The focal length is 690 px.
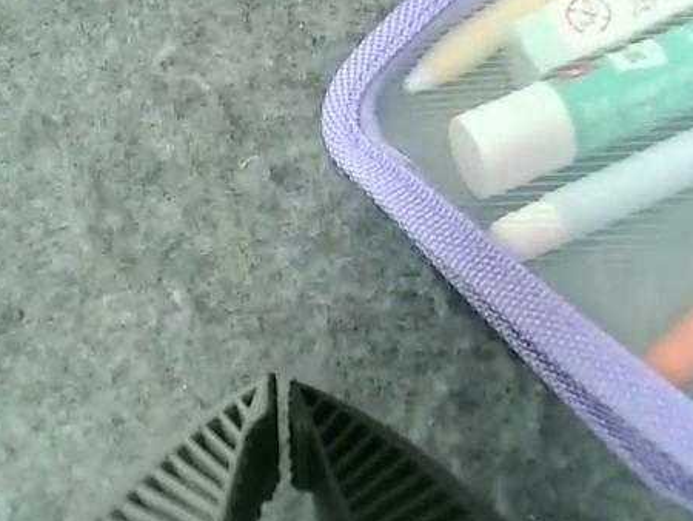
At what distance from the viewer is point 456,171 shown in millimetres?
167

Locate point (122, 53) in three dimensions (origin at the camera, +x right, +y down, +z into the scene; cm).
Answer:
(-5.9, -5.5, 18.5)

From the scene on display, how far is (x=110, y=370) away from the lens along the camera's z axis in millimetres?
158

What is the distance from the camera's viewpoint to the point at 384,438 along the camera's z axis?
0.11 metres

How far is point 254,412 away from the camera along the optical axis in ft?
0.39

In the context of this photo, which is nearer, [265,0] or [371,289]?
[371,289]

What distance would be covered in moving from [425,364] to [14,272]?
0.10m

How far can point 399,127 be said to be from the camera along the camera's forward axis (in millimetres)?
171

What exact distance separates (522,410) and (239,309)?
2.68 inches

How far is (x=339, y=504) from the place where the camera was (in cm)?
9.8

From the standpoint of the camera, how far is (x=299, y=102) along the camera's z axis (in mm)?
178

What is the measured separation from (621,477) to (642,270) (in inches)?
1.78

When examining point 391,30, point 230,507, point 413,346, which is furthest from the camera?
point 391,30

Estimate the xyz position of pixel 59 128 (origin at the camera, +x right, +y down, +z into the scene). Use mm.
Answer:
(-74, -34, 178)

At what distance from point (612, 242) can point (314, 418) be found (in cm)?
8.2

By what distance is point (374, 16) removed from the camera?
185 mm

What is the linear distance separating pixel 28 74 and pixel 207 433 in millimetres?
121

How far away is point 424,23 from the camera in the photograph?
0.585 feet

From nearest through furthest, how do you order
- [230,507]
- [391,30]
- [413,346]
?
[230,507]
[413,346]
[391,30]

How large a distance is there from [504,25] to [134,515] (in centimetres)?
14.2

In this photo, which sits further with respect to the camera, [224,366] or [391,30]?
[391,30]

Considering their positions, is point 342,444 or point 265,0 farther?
point 265,0

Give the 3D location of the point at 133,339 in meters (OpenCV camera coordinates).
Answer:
(-0.050, 0.018, 0.160)
